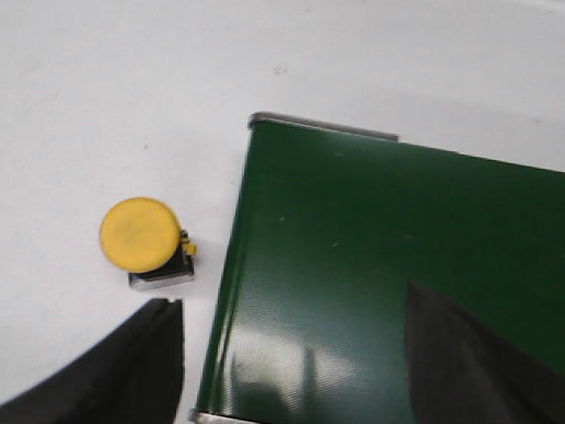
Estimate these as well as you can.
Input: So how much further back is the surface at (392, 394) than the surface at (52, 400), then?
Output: 0.173 m
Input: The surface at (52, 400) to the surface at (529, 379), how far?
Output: 0.070 m
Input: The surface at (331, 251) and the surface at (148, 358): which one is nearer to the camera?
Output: the surface at (148, 358)
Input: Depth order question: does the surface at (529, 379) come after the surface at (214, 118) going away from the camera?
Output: no
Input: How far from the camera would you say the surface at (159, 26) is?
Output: 0.386 m
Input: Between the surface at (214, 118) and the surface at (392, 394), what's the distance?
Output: 0.211 m
